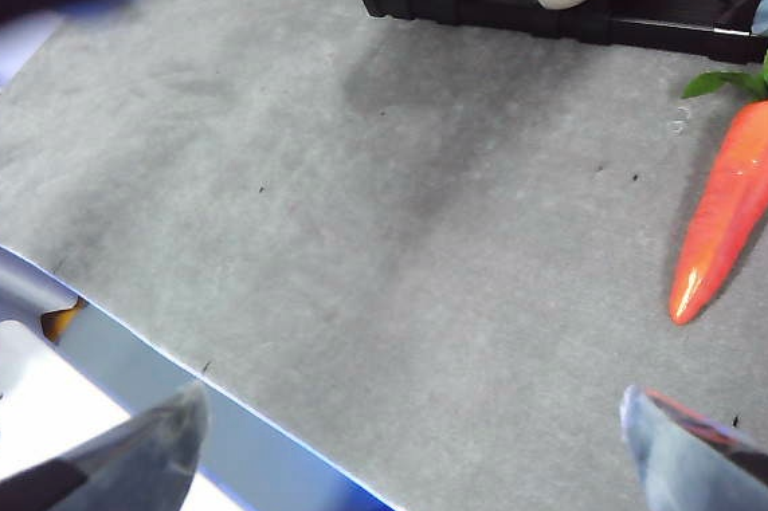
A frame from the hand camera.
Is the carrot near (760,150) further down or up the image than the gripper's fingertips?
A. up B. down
A
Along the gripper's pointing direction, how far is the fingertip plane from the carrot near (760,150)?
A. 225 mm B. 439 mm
A
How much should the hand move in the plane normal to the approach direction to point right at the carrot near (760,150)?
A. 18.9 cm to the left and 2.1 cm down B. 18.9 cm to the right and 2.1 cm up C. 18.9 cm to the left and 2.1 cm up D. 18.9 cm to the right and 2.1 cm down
B
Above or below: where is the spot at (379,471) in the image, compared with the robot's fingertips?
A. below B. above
A
